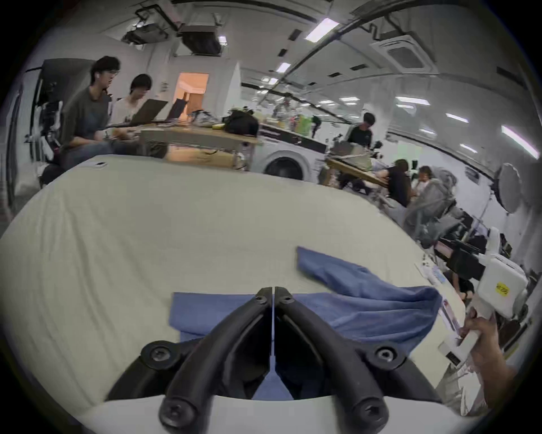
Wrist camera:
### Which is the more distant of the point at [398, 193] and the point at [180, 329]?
the point at [398, 193]

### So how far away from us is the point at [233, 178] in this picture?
about 71.4cm

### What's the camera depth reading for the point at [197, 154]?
about 137.1cm

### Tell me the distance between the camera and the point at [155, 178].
about 50.4cm

